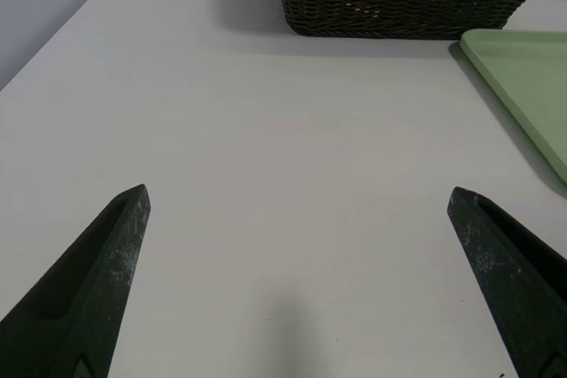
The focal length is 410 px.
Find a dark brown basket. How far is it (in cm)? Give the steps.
Location: (335, 7)
Edge pixels: (284, 9), (515, 9)
Apparent span = 515 - 284 = 231 px
Actual span ≈ 23.8 cm
Distance = focal length × actual span / apparent span = 410 × 23.8 / 231 = 42.2 cm
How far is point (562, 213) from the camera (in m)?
0.252
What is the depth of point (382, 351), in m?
0.184
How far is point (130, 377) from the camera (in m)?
0.172
